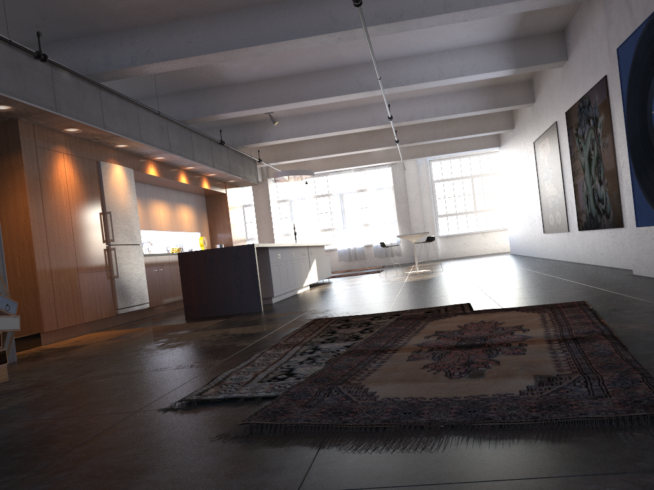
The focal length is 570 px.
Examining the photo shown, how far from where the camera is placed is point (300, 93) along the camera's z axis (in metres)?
10.2

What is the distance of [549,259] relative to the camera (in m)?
12.6

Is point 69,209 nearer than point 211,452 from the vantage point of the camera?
No

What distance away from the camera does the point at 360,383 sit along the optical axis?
2846 mm

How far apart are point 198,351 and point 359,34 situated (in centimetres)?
467

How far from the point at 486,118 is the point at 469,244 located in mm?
6713

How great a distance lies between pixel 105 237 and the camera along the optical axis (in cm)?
827

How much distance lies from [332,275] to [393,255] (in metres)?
4.45

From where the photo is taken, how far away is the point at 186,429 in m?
2.49

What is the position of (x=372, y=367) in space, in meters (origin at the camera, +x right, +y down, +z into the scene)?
(0.12, 0.63, 3.22)

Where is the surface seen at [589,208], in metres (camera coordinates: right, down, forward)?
(3.91, -0.81, 9.28)

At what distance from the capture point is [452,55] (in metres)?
9.78

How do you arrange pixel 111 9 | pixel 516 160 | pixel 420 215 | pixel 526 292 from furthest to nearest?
pixel 420 215 > pixel 516 160 > pixel 111 9 > pixel 526 292

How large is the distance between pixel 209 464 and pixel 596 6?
323 inches

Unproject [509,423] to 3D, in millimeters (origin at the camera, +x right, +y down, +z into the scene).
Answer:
(562, 590, 2007)

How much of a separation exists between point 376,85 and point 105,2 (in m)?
4.69

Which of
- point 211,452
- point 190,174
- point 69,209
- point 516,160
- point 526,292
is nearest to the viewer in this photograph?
point 211,452

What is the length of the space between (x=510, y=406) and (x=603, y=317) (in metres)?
2.30

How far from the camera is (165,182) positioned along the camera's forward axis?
10972 mm

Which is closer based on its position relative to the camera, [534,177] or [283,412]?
[283,412]

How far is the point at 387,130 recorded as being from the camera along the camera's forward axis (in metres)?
15.7

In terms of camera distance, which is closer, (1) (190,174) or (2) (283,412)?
(2) (283,412)

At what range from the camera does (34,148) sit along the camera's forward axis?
6936 mm
